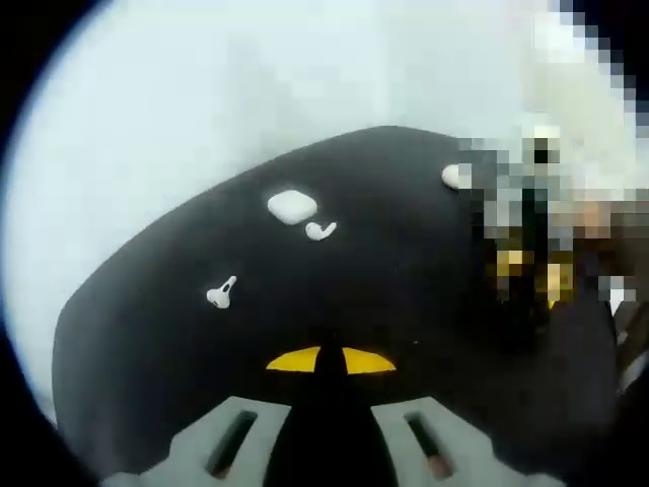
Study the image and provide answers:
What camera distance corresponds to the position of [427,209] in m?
0.230

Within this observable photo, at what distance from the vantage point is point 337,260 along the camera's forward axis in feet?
0.604

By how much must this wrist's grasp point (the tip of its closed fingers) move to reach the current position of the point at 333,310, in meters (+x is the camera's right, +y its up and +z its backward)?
(0.004, 0.008, -0.022)

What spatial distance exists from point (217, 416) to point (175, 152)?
434mm

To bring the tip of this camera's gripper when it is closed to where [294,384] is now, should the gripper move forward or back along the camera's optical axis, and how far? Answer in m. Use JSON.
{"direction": "back", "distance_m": 0.051}

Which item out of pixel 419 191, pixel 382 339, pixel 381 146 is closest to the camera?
pixel 382 339

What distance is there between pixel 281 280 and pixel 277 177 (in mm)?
242

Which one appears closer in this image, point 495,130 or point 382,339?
point 382,339

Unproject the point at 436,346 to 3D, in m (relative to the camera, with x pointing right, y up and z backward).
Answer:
(0.068, -0.062, -0.115)

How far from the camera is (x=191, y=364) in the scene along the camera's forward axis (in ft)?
0.378

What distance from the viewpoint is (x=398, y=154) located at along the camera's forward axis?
1.283 ft

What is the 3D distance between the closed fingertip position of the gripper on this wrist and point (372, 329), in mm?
31

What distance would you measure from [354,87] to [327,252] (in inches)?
25.08

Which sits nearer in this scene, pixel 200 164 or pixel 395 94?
pixel 200 164

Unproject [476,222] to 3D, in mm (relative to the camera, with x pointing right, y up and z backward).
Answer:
(167, 32, -204)

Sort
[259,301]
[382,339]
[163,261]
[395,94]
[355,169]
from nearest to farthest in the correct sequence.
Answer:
[382,339]
[259,301]
[163,261]
[355,169]
[395,94]

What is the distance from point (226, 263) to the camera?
19.5 cm

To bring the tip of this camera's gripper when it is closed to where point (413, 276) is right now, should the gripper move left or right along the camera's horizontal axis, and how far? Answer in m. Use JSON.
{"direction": "right", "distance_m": 0.068}

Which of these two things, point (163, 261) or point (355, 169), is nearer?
point (163, 261)

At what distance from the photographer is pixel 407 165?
13.40 inches

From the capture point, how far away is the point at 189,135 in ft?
0.992

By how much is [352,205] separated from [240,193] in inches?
7.57

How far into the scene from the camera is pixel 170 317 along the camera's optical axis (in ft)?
0.484

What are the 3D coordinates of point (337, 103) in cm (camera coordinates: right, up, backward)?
(1.9, 44.0, -53.7)

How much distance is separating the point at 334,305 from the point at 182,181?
39.1cm

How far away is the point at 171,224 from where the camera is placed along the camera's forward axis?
0.282m

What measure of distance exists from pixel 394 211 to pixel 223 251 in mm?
194
